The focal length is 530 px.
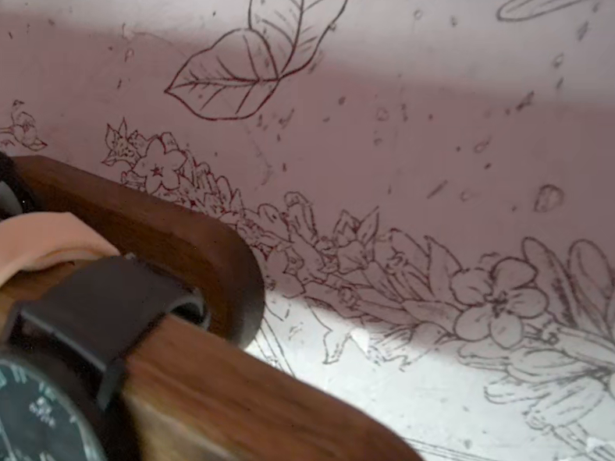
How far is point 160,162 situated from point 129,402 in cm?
10.9

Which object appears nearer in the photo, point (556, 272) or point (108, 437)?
point (108, 437)

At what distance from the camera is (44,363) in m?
0.086

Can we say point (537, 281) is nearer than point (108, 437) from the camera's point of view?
No

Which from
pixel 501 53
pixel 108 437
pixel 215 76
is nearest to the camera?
pixel 108 437

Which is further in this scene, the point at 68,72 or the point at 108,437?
the point at 68,72

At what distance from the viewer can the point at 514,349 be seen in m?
0.155

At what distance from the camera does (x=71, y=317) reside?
0.091m

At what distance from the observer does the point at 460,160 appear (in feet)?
0.500

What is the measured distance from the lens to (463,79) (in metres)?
0.149

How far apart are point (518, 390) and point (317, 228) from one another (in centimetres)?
6.4

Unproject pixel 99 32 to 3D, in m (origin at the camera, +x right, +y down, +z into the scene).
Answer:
(-0.076, -0.069, 0.182)

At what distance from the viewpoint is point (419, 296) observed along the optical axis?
160 mm

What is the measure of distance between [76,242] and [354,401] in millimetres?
98

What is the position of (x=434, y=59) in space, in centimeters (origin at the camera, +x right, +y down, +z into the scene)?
(3.0, -4.1, 15.1)

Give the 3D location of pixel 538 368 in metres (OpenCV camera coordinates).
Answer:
(0.054, 0.032, 0.154)

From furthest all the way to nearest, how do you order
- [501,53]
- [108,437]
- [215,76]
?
[215,76] > [501,53] > [108,437]

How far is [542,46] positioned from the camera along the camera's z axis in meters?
0.144

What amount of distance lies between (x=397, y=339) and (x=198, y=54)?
103 mm

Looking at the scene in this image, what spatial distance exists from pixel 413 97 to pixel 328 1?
1.37 inches

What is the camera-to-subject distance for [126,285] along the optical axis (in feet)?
0.334

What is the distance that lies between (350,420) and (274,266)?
0.086 m

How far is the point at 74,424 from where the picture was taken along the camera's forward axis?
0.084 metres
